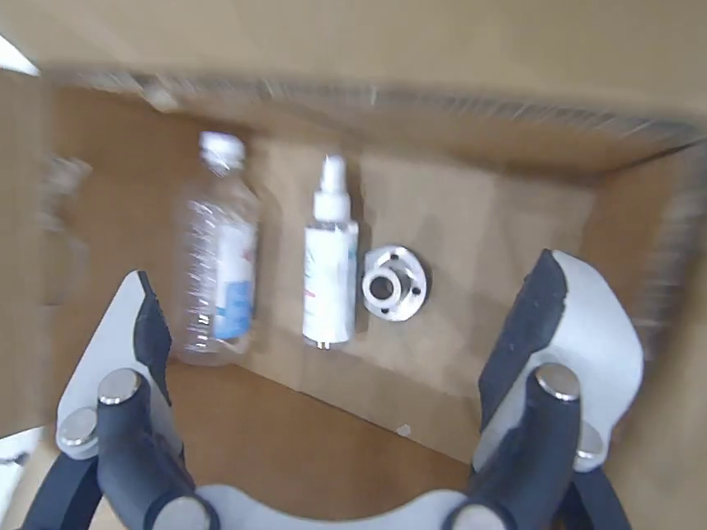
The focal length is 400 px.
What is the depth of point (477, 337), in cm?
27.7
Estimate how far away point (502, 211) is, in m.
0.255
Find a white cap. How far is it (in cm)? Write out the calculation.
Location: (331, 199)
Edges: (331, 155), (331, 222)
Span in the image = 222 - 155 = 67 px
True span: about 4.7 cm
Depth = focal length * true span / span in the image = 400 * 4.7 / 67 = 28.1 cm
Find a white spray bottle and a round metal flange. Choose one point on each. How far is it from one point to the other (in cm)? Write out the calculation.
White spray bottle: at (331, 238), depth: about 27.7 cm
Round metal flange: at (393, 274), depth: about 27.8 cm
Difference across the image: about 5.0 cm
Depth difference = 27.8 - 27.7 = 0.1 cm
Total distance = sqrt(difference across the image^2 + depth difference^2) = sqrt(5.0^2 + 0.1^2) = 5.0 cm
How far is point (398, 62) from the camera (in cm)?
11.2
